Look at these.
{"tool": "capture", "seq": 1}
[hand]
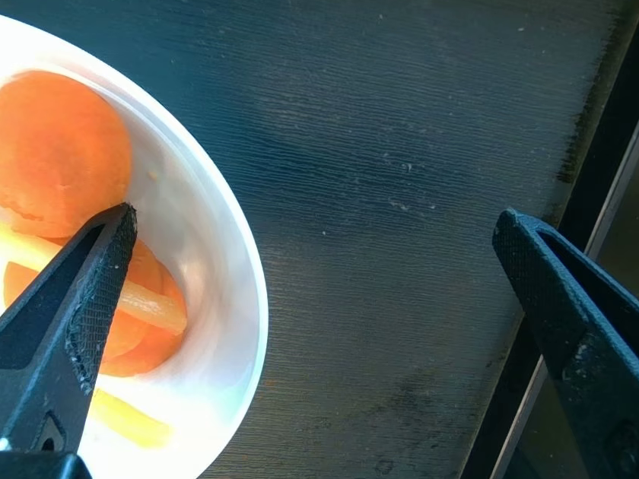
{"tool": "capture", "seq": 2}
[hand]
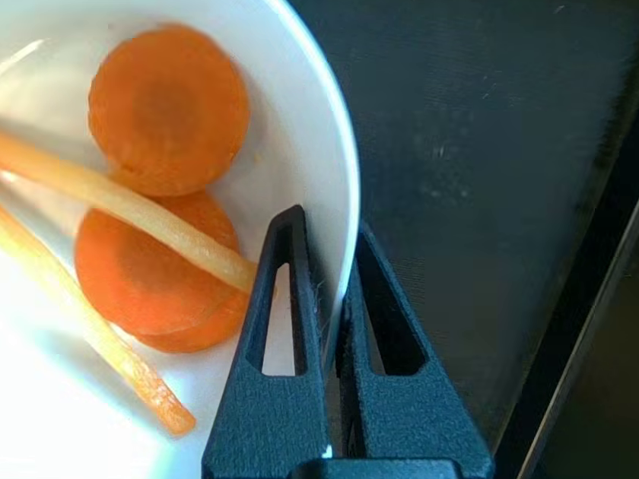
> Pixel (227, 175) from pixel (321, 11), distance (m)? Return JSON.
{"result_m": 0.047}
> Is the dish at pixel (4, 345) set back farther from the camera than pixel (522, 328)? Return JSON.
{"result": false}
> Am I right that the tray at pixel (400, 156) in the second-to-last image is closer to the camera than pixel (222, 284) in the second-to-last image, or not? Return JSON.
{"result": false}
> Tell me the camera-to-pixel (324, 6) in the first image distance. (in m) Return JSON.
{"result_m": 0.121}
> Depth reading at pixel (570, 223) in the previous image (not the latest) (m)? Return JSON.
{"result_m": 0.154}
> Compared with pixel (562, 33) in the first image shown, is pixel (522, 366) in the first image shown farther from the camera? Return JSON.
{"result": true}
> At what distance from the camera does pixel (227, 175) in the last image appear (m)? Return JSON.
{"result_m": 0.129}
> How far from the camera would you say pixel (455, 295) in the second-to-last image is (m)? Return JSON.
{"result_m": 0.159}
